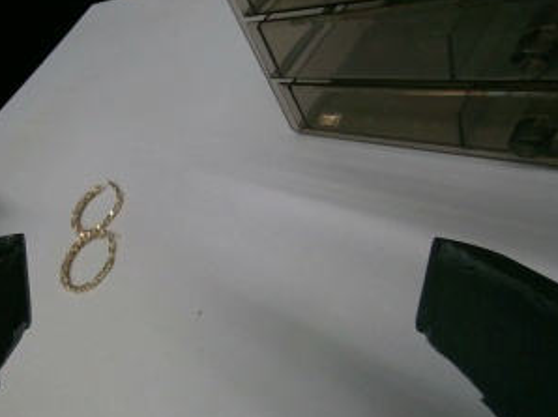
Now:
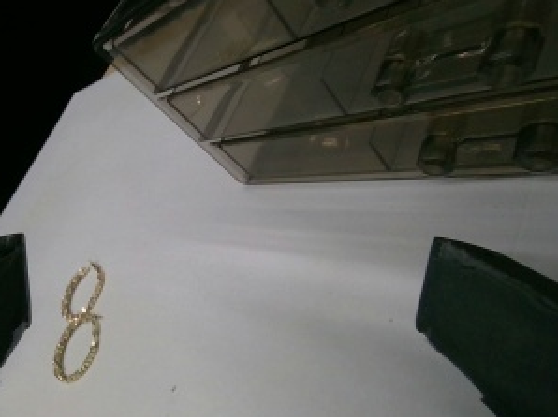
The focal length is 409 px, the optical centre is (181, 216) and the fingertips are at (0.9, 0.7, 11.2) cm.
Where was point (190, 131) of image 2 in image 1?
[265, 65]
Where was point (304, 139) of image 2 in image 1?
[382, 97]
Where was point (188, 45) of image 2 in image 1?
out of view
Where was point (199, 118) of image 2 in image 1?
[279, 53]
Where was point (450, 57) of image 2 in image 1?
out of view
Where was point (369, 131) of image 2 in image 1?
[462, 102]
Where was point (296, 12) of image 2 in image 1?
out of view
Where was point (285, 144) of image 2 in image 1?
[356, 99]
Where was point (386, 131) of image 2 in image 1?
[475, 105]
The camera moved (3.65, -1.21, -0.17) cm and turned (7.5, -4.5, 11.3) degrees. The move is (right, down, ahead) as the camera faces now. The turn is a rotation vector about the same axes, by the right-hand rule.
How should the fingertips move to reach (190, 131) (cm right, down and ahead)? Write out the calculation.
Match in image 1: (265, 65)
Lens distortion: small
With the camera's turn undone = (265, 65) rotated by (-7.5, 4.5, -11.3) degrees = (269, 105)
Shift in x = 269 - 190 = 79 px
Pixels from centre = 269 - 181 = 88 px
Depth = (focal length × move right - pixels from centre × move ahead) / shift = (409 × 3.65 - 88 × (-0.17)) / 79 = (1492.85 - (-14.96)) / 79 = 1507.81 / 79 = 19.1 cm
Right of the camera = (x - centre x) × depth / focal length = (190 - 181) × 19.1 / 409 = 0.4 cm
Down from the camera = (y - centre y) × depth / focal length = (131 - 216) × 19.1 / 409 = -4.0 cm
Offset = (right, down, depth) - fingertips = (0.4, -4.0, 19.1) - (0.9, 0.7, 11.2) = (-0.5, -4.7, 7.9) cm
Between the fingers? no
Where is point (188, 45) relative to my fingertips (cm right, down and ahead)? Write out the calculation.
Match in image 1: out of view, so can't triangulate
Estimated depth ≈ 14.1 cm
Right of the camera = (x - centre x) × depth / focal length = (188 - 181) × 14.1 / 409 = 0.2 cm
Down from the camera = (y - centre y) × depth / focal length = (45 - 216) × 14.1 / 409 = -5.9 cm
Offset = (right, down, depth) - fingertips = (0.2, -5.9, 14.1) - (0.9, 0.7, 11.2) = (-0.7, -6.6, 2.9) cm
Between the fingers? no
